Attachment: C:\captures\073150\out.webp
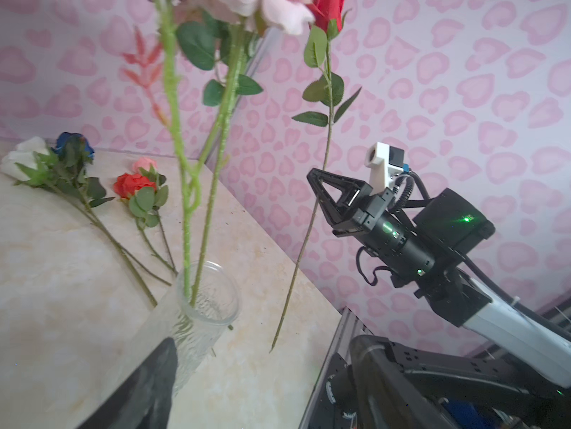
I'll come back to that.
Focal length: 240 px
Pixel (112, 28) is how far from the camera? It's roughly 46.3cm from the lens.
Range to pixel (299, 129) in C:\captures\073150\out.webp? I'd estimate 80.0cm.
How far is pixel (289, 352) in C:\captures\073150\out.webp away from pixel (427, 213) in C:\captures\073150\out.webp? The distance is about 36.1cm.
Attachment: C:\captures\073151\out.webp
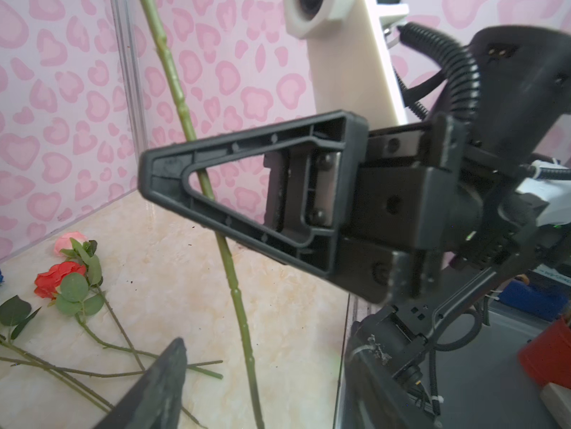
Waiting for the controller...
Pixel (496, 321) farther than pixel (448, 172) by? 50.9cm.
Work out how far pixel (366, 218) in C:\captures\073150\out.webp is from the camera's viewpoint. Looks like 31.7cm.
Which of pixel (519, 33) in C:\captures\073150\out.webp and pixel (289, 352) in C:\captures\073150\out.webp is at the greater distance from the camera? Pixel (519, 33) in C:\captures\073150\out.webp is further.
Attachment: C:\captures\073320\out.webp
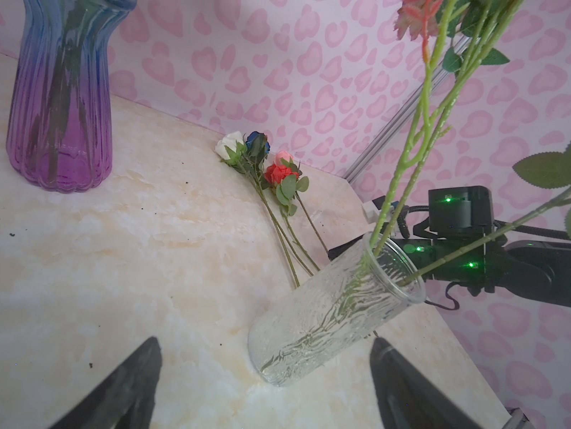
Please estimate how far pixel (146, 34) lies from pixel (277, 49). Straight line: 28.3cm.
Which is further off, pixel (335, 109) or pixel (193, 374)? pixel (335, 109)
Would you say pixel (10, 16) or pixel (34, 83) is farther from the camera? I'd go with pixel (10, 16).
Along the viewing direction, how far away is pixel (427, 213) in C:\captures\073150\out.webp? It's roughly 34.6cm from the lens.
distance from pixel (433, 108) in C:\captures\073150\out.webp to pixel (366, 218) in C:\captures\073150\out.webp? Around 51.7cm, point to point.
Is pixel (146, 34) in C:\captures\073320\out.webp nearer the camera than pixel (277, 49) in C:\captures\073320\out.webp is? Yes.
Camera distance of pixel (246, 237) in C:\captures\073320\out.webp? Around 42.6cm.
